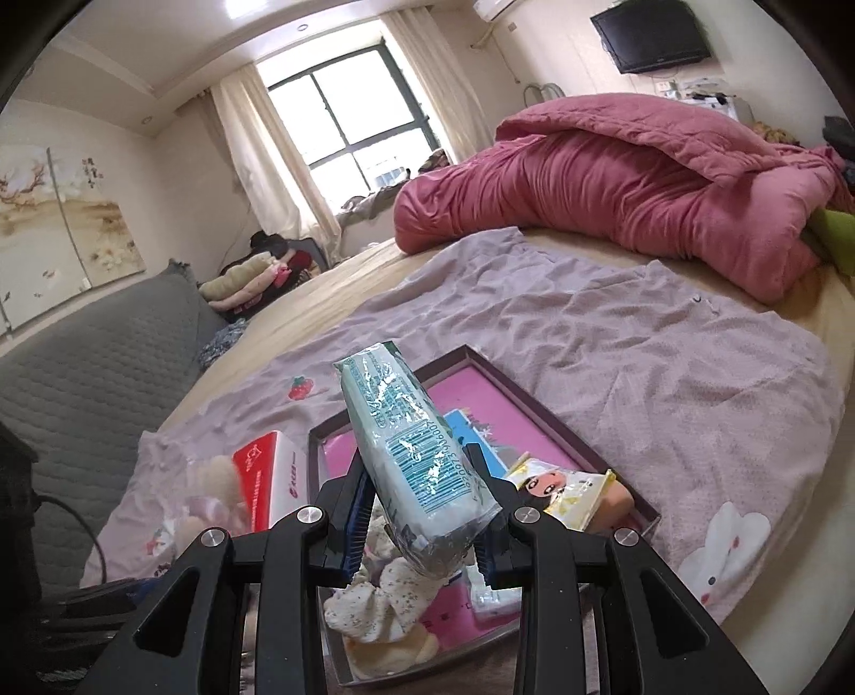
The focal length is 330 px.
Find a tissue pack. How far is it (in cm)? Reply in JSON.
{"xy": [411, 455], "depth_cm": 8.6}
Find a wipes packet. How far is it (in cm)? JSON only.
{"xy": [556, 494], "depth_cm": 17.8}
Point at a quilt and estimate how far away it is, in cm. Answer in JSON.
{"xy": [614, 181], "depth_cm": 43.3}
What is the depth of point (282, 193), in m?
2.353
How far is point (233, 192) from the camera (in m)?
2.301
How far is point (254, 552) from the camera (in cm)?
6.4
